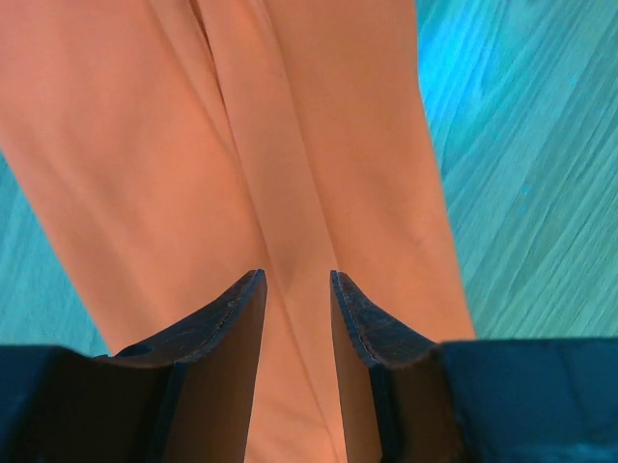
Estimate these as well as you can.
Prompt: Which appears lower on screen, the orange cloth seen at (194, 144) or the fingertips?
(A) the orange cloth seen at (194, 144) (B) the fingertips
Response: B

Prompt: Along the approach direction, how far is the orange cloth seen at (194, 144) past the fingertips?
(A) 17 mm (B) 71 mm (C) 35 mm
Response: B

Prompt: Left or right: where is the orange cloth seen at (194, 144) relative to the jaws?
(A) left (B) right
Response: A

